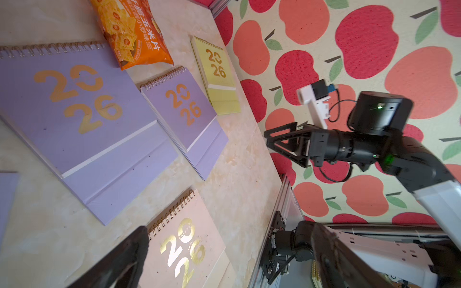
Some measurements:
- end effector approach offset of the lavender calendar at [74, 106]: 15.2 cm
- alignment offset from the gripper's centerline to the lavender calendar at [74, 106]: left 20.7 cm, up 2.9 cm
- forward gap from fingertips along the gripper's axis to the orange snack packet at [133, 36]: 25.3 cm
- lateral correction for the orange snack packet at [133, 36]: left
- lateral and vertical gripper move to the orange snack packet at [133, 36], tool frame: left 15.7 cm, up 11.3 cm
